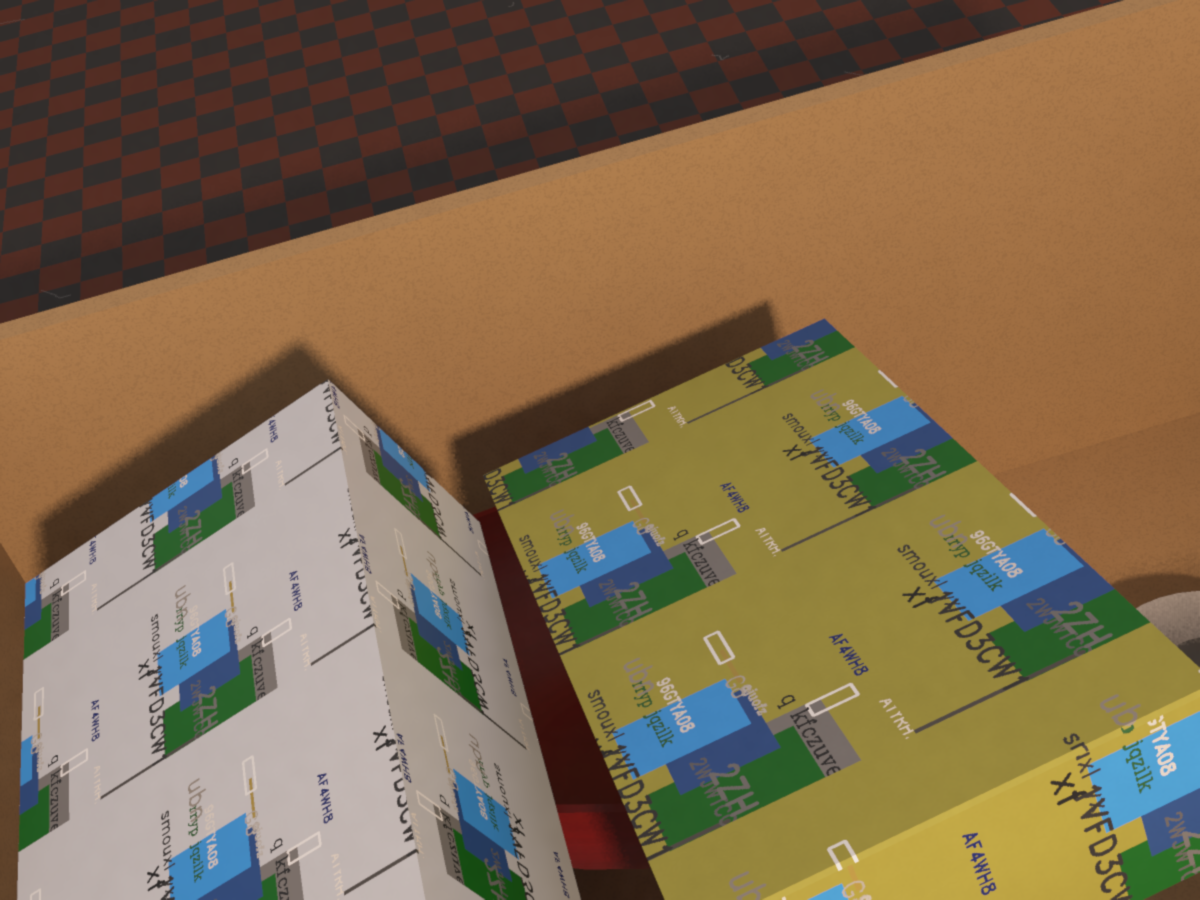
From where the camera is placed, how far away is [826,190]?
0.479 m

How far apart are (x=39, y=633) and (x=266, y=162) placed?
0.460 meters

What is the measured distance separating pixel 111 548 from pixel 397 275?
11.9cm

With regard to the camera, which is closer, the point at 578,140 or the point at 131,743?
the point at 131,743

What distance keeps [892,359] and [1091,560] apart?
94 millimetres

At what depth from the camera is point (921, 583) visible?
1.085 feet

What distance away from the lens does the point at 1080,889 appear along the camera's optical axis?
0.291 metres

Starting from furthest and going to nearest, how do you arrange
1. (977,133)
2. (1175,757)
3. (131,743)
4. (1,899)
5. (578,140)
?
(578,140), (977,133), (1,899), (131,743), (1175,757)

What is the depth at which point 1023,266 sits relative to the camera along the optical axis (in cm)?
51.6

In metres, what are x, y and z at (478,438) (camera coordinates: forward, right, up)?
(0.509, -0.037, 0.004)

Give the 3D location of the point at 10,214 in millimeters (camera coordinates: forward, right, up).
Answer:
(810, -286, 114)

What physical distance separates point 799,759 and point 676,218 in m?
0.211

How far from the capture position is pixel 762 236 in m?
0.484

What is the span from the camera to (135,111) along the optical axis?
86.0 cm

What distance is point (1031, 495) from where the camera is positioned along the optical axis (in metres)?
0.567

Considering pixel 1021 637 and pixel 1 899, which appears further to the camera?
pixel 1 899

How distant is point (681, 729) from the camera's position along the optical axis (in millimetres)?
319

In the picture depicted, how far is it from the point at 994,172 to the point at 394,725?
10.76 inches

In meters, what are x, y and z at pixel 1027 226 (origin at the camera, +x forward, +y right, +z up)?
(0.506, 0.129, 0.068)

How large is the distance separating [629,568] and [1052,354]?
0.753ft

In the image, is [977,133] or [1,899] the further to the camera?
[977,133]

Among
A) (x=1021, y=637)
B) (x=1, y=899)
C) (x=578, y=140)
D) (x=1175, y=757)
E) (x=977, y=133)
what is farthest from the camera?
(x=578, y=140)

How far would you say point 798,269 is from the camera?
0.495 meters
